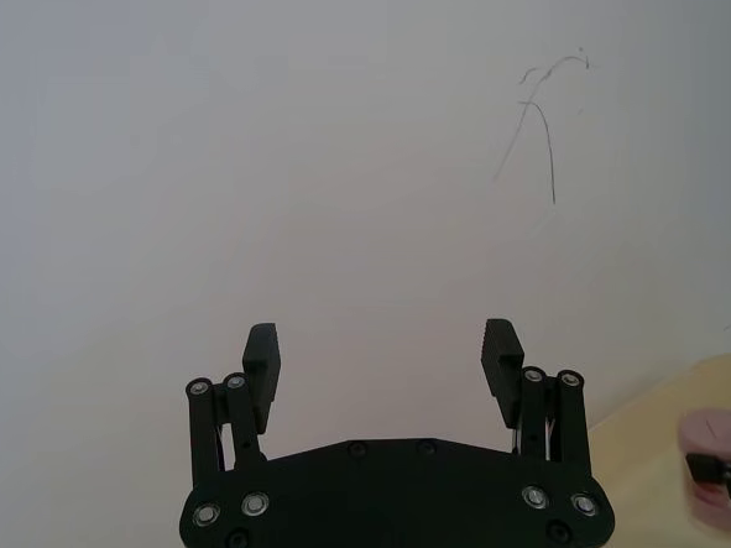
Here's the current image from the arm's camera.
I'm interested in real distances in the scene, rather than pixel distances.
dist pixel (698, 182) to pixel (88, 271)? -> About 656 millimetres, straight-line.
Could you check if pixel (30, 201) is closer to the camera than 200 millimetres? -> nope
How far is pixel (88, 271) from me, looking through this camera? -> Around 313 millimetres.
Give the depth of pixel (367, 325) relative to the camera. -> Approximately 415 millimetres.
